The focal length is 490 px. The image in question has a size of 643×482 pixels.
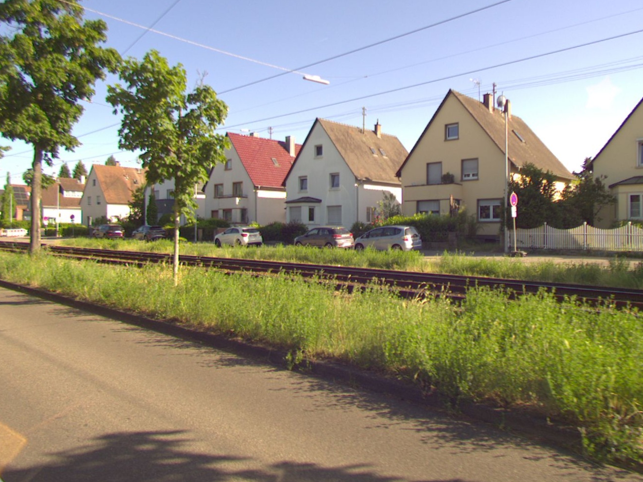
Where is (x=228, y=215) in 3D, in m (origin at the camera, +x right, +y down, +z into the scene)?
(-9.33, -2.56, 50.89)

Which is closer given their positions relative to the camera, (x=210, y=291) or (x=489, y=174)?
(x=210, y=291)

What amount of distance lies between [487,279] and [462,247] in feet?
46.3

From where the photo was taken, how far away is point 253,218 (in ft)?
164

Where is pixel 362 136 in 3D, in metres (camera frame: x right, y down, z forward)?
(4.00, -9.73, 46.56)

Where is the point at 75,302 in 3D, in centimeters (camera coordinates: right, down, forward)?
(-457, 111, 961)

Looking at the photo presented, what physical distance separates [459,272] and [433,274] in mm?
856

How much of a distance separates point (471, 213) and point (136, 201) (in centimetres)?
5277

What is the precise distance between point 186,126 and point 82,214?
81.1 m

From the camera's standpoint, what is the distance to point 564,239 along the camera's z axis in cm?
2254

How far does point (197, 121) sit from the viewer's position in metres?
9.22

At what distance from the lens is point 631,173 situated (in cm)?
2550

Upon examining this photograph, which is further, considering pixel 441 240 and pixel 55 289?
pixel 441 240

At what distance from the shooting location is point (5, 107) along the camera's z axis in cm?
1569

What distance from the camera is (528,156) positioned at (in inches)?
1375

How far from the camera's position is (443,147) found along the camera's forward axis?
33920 millimetres

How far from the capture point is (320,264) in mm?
18733

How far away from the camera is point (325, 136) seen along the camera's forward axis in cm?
4232

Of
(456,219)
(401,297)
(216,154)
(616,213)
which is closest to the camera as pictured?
(216,154)

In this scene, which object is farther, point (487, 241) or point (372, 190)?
point (372, 190)

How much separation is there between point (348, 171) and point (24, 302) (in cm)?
3142

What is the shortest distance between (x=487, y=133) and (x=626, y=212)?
10.5 meters

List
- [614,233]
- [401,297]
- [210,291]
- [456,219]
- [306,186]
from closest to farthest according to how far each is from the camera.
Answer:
1. [210,291]
2. [401,297]
3. [614,233]
4. [456,219]
5. [306,186]
